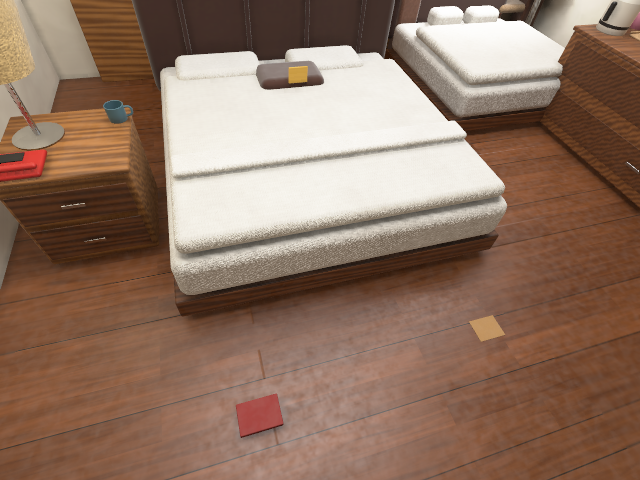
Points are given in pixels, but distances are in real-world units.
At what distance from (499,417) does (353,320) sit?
76.9 cm

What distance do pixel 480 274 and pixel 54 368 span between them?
2.196m

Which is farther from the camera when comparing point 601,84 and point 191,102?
point 601,84

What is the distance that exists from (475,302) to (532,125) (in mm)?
2043

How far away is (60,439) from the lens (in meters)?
1.479

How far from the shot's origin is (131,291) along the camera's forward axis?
1926mm

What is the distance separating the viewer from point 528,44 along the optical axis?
121.75 inches

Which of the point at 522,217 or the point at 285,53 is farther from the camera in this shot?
the point at 285,53

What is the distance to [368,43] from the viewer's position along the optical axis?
9.450 feet

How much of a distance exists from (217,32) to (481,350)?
8.386 ft

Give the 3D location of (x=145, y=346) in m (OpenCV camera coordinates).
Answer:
(-0.821, 0.501, 1.743)

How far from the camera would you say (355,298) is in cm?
198.1

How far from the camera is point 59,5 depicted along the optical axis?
283.6cm

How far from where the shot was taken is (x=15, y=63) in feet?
4.769

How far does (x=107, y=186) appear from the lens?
1.710m

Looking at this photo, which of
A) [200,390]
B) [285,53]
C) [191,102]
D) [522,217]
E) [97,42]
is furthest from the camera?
[97,42]

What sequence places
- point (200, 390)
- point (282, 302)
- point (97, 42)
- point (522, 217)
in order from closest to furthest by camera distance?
point (200, 390)
point (282, 302)
point (522, 217)
point (97, 42)

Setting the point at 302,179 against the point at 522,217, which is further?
the point at 522,217

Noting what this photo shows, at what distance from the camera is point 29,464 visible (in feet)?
4.656

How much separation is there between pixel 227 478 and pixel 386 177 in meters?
1.465

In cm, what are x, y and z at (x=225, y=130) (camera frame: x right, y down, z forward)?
(-51.1, -59.2, 200.3)

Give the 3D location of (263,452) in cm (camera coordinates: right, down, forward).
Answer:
(-22.8, 85.6, 149.3)

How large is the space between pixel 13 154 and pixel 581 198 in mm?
3353
